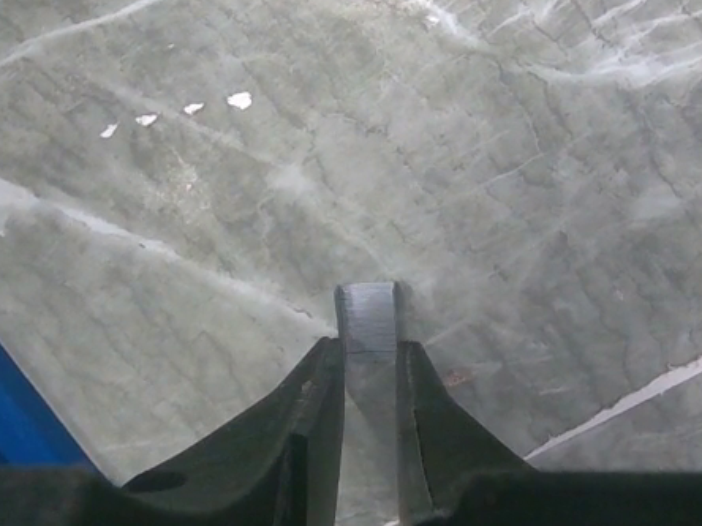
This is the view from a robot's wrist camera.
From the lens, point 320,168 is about 14.5 centimetres away.
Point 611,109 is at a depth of 13.4 centimetres.
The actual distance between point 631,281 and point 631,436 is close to 3.7 centimetres.
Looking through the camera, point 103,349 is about 16.3 centimetres away.
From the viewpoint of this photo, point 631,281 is 14.2 centimetres away.
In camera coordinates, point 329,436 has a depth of 11.5 centimetres.
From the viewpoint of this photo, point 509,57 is 13.4 centimetres away.
